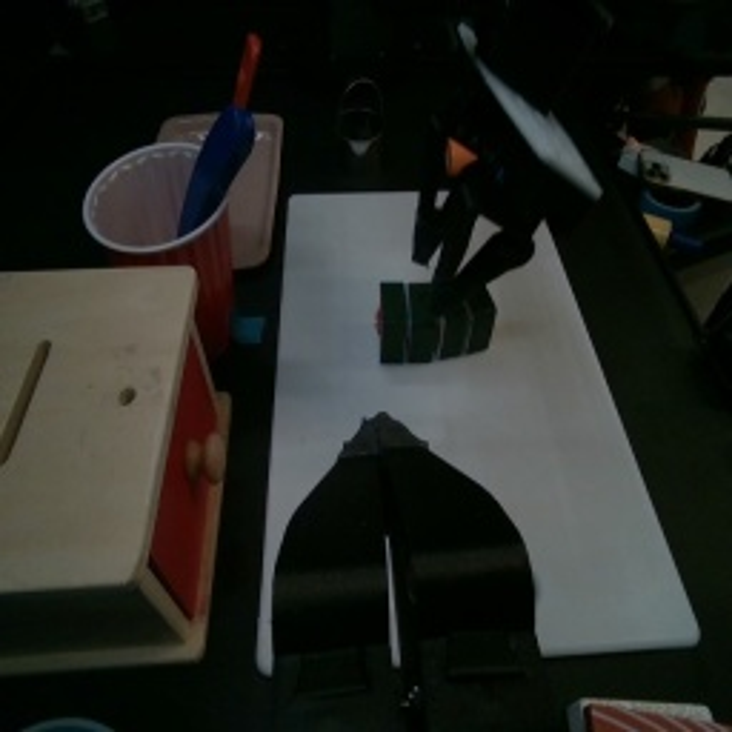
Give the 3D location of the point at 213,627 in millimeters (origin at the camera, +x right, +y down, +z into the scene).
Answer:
(-108, 134, 307)

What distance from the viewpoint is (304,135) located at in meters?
0.631

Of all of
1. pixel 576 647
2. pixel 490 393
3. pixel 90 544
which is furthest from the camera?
pixel 490 393

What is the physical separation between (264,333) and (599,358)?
0.333 meters

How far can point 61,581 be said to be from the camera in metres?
0.205

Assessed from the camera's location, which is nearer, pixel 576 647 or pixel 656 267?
pixel 576 647

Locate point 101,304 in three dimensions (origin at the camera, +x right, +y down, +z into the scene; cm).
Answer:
(-17.8, -3.5, 29.4)

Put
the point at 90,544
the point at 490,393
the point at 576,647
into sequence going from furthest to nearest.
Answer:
1. the point at 490,393
2. the point at 576,647
3. the point at 90,544

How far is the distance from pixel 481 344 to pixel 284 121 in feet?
1.360

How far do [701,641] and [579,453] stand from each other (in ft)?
0.412

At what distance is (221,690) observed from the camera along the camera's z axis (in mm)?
288

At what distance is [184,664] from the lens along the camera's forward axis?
0.295 meters

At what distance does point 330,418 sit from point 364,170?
31.3cm

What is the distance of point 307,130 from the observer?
0.640 m

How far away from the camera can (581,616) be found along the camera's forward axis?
0.310 metres

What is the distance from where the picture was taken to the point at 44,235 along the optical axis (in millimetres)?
536

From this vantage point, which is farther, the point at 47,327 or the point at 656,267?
the point at 656,267

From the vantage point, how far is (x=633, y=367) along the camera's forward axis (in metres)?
0.427

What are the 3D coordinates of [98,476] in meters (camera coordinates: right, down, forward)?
(-0.142, 0.041, 0.232)

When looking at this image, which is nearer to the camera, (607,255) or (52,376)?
(52,376)

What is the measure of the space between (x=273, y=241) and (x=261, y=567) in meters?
0.299

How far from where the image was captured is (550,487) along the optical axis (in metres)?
0.360

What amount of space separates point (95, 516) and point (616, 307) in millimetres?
486
